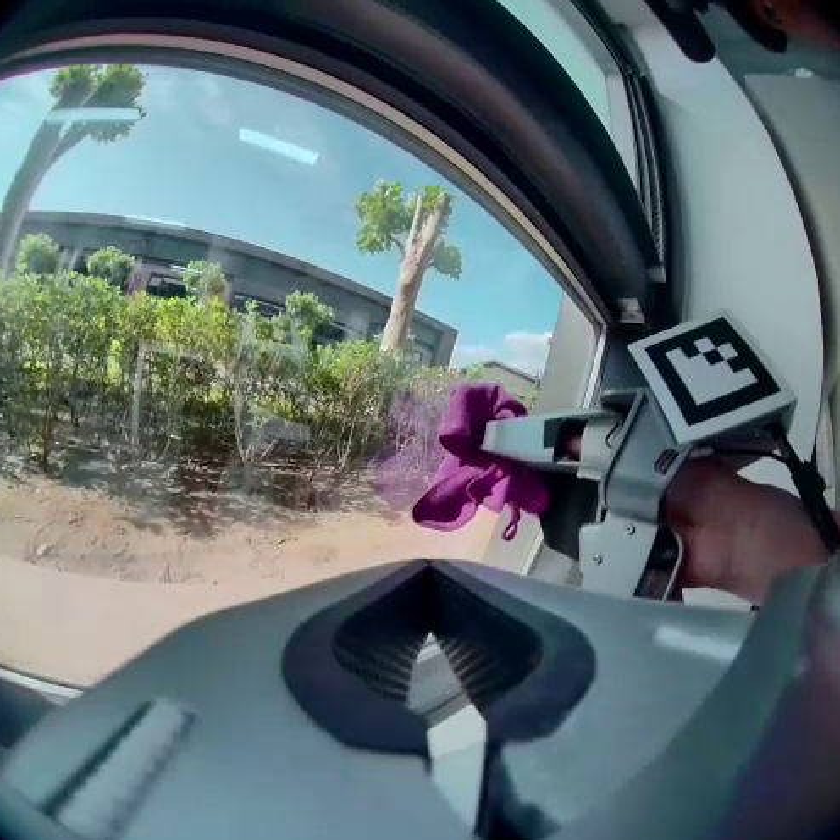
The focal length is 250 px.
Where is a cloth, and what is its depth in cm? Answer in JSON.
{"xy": [473, 464], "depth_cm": 20.5}
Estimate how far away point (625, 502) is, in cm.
10.4
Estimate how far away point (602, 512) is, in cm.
12.1
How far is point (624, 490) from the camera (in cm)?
10.4
